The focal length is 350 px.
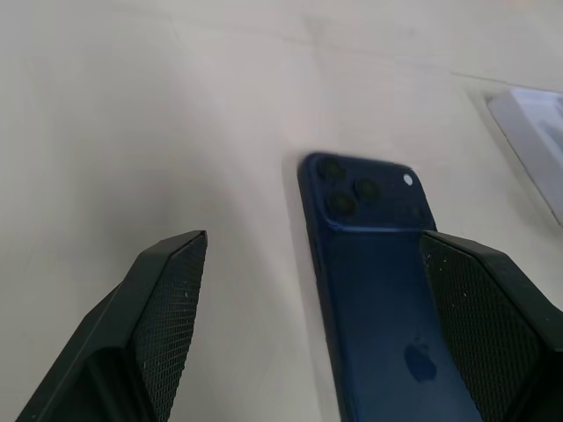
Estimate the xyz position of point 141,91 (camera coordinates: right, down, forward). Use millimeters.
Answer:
(-67, -57, 160)

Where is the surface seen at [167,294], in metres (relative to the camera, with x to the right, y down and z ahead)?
(-0.023, 0.017, 0.070)

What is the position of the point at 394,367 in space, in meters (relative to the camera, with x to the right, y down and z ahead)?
(0.047, 0.065, 0.145)

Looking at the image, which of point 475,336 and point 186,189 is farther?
point 186,189

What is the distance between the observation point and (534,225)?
0.793ft

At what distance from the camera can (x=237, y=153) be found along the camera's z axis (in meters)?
0.167

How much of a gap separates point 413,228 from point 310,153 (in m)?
0.067

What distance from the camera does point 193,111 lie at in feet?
0.551

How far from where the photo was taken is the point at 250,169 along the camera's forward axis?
166mm

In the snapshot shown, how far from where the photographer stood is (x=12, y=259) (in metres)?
0.111

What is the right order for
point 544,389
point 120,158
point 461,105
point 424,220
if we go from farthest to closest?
point 461,105, point 424,220, point 120,158, point 544,389

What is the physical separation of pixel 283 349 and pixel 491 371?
81 millimetres

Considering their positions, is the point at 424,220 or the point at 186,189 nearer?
the point at 186,189

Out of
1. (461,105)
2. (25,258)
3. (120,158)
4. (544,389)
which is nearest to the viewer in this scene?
(544,389)

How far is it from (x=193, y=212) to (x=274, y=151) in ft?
0.182

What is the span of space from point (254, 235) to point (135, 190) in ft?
0.171

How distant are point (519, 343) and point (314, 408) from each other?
9.0 centimetres

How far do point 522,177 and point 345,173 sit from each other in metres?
0.174

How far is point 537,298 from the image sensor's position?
6.5 centimetres

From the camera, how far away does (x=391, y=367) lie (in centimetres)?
14.4

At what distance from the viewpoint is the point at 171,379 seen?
72mm

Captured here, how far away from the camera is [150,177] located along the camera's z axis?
0.144 meters

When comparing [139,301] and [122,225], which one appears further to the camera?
[122,225]
